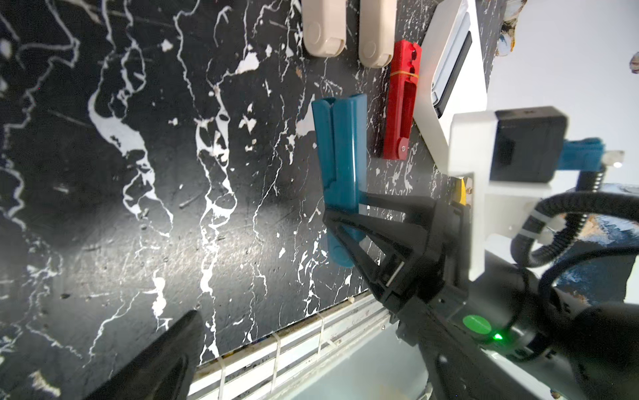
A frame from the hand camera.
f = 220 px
Let me check the distance from the spot at pixel (308, 37) to the spot at pixel (410, 91). Give it in mm.

That's roughly 174 mm.

Measured from the camera, is the spot at pixel (496, 69) farther than the spot at pixel (410, 91)? Reply YES or NO.

YES

Please tell me the depth of the spot at pixel (49, 288) as seen from the camera. Give it in mm.

Roughly 124 mm.

